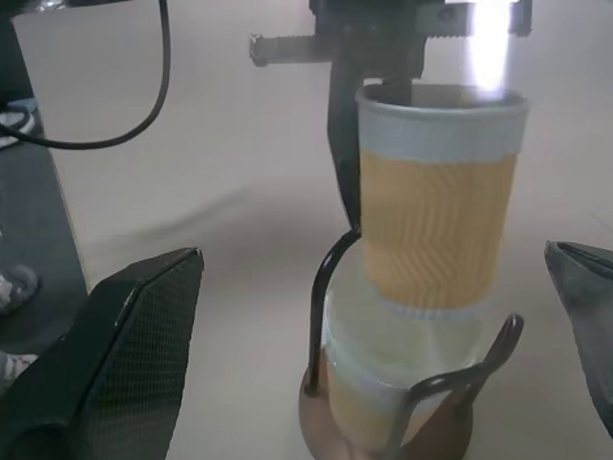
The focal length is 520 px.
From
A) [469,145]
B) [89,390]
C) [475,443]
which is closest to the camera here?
[89,390]

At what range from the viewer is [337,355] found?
9.36 inches

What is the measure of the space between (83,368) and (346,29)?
0.16 m

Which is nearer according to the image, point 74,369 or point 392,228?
point 74,369

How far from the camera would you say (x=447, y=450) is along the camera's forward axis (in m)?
0.29

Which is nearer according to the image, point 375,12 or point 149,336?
point 149,336

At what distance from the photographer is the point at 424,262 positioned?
0.18 meters

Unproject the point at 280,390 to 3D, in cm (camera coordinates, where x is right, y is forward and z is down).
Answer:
(-1.6, 32.1, 9.9)

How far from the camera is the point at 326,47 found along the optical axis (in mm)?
197

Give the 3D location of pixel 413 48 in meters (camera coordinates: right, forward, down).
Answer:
(0.041, 0.190, -0.069)

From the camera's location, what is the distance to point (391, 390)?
223 millimetres

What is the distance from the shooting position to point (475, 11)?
17.3cm

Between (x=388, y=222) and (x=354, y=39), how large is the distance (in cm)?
7.1

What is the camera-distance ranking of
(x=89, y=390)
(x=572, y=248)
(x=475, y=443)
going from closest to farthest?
(x=89, y=390) → (x=572, y=248) → (x=475, y=443)

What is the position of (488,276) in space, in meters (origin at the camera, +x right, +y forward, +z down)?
(0.070, 0.192, 0.018)

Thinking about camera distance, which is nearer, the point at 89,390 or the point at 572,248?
the point at 89,390

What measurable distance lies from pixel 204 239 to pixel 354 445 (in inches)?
7.49

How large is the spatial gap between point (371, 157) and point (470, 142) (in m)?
0.03

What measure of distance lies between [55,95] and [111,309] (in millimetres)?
508

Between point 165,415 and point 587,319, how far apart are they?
0.07 meters

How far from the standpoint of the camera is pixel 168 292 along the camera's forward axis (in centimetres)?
8.5

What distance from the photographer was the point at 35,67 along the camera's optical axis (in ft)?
1.77

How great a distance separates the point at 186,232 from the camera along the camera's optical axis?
0.41 metres
